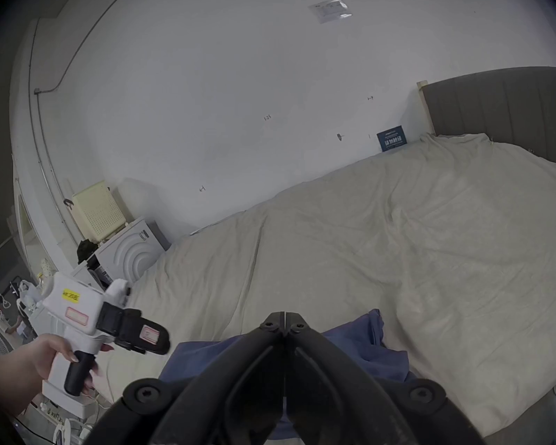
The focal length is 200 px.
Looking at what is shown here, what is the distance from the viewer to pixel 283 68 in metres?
0.930

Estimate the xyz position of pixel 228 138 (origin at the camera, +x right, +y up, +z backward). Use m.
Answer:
(-0.320, 0.532, -1.168)

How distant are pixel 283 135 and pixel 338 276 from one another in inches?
38.23

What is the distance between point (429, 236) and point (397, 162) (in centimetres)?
55.1

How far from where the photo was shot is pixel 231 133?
3.774 ft

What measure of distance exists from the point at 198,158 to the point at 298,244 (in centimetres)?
105.5

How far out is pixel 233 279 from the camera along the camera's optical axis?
0.549 m

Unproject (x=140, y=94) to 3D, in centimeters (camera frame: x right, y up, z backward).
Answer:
(-105.6, 98.2, -107.5)

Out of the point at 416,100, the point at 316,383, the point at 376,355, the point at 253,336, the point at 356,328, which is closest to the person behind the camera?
the point at 316,383

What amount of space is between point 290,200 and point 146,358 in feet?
2.806

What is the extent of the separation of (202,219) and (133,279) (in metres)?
0.696

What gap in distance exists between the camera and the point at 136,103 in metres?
1.107

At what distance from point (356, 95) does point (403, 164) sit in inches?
21.86

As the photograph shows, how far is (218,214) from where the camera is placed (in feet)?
4.650

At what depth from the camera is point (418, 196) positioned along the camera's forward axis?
45.1 cm

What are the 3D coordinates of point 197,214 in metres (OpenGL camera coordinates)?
(-0.619, 0.061, -1.451)

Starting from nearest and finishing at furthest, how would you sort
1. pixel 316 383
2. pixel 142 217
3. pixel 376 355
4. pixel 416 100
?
1. pixel 316 383
2. pixel 376 355
3. pixel 416 100
4. pixel 142 217

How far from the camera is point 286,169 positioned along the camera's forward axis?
47.28 inches

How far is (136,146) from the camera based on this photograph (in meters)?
1.270

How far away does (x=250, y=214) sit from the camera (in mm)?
1072

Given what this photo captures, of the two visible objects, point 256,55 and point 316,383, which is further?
point 256,55

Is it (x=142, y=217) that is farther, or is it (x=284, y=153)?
(x=142, y=217)
